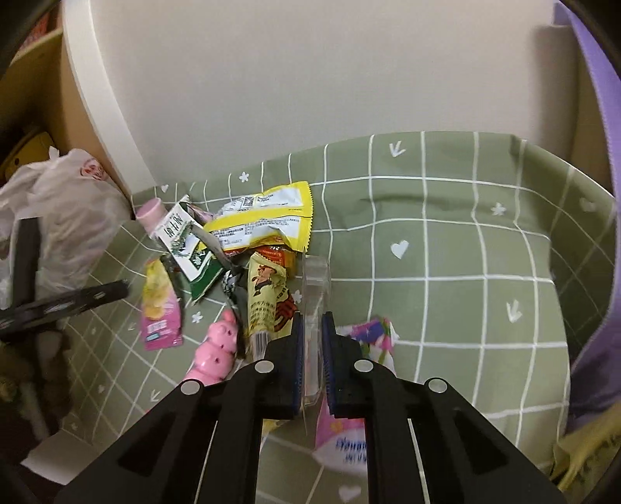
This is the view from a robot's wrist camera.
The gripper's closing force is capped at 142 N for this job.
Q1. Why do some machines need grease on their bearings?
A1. Grease reduces friction and wear between the moving parts.

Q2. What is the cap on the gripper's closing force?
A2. 142 N

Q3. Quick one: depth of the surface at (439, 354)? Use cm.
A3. 14.1 centimetres

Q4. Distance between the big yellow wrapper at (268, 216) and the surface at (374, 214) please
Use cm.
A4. 9.3 centimetres

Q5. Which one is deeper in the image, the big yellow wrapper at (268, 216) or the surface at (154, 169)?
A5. The surface at (154, 169)

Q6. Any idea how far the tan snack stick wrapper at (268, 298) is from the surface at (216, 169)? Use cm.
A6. 22.2 centimetres

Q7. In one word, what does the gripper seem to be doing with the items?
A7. Picking

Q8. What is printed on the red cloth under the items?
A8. The cloth is green, with white lines and small shapes.

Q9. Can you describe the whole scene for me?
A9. A pile of colourful packets and small items lies on a green cloth with white grid lines and small white shapes such as hearts. Black gripper jaws reach in from the bottom of the view. A pale wall is behind the cloth, and a whitish plastic bag sits on the left.

